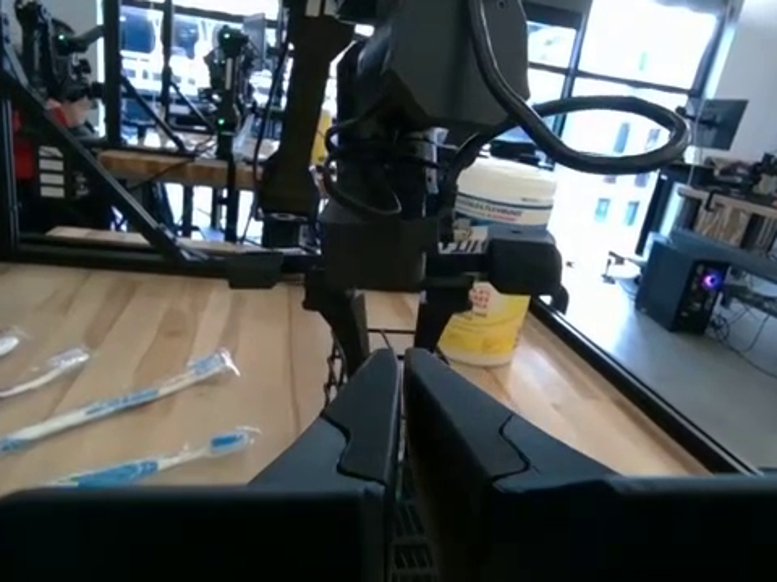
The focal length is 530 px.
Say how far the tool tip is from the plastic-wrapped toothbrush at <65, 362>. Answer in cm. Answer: ~44.5 centimeters
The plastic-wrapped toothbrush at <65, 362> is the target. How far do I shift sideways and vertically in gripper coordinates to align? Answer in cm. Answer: 27.0 centimeters left / 17.0 centimeters down
